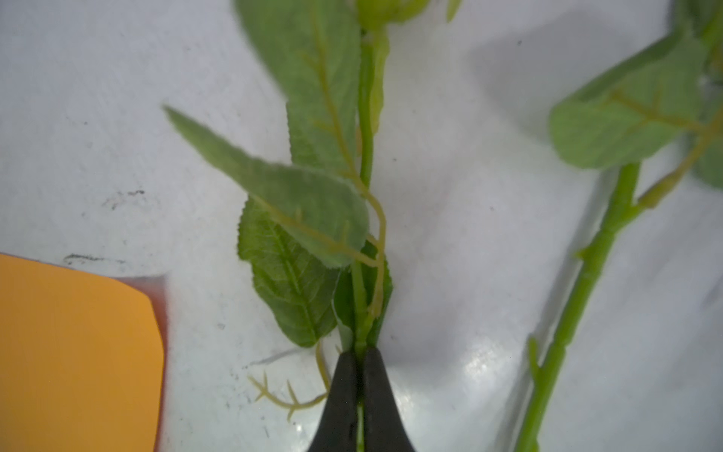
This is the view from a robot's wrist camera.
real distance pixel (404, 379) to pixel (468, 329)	1.2 inches
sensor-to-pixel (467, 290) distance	3.6 inches
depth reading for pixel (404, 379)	3.9 inches
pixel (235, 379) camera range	4.3 inches
